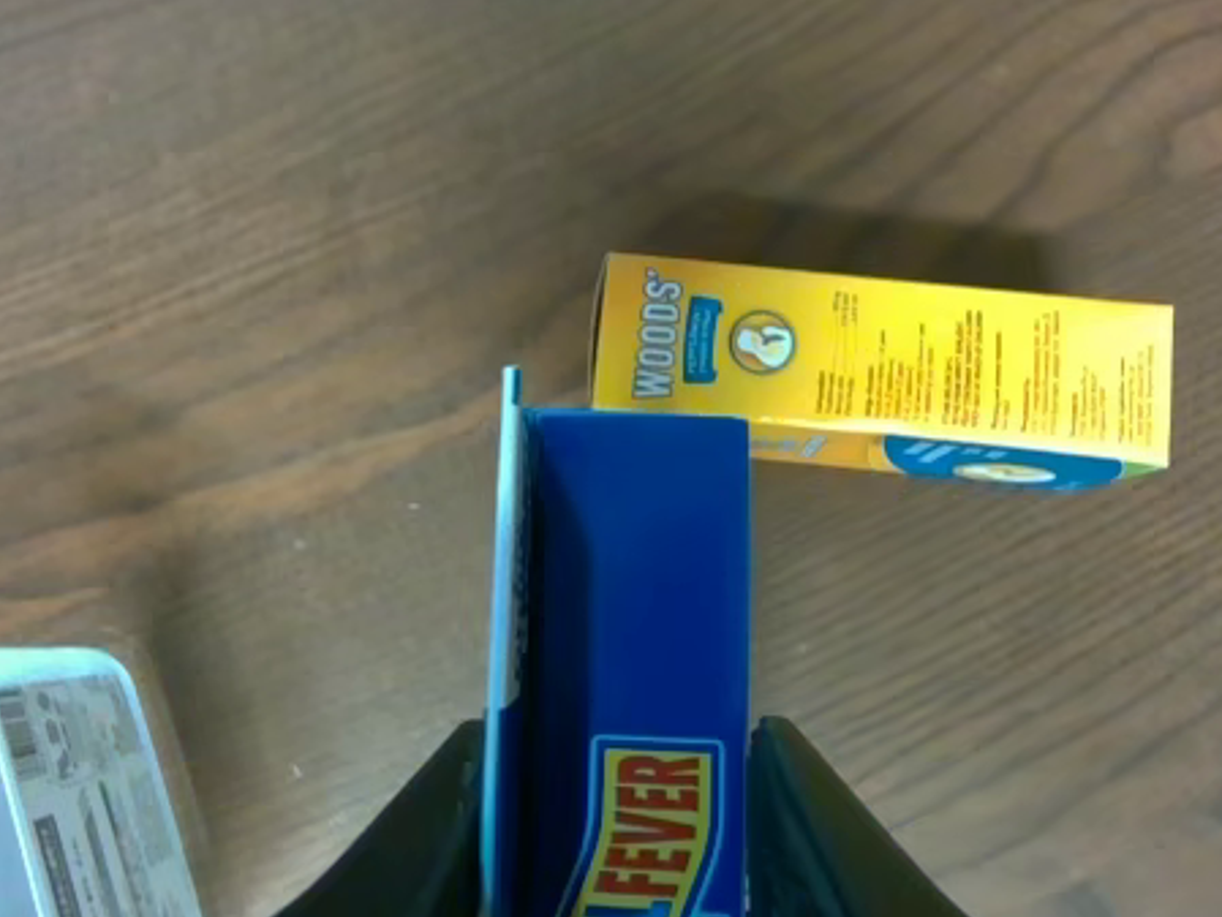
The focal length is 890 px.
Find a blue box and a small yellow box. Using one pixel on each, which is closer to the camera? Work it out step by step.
Blue box: pixel (621, 567), depth ~ 8.7 cm
Small yellow box: pixel (937, 382), depth ~ 21.3 cm
Comparison: 8.7 < 21.3
Closer to the camera: blue box
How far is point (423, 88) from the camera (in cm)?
29.9
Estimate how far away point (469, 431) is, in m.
0.279
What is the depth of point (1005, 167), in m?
0.284
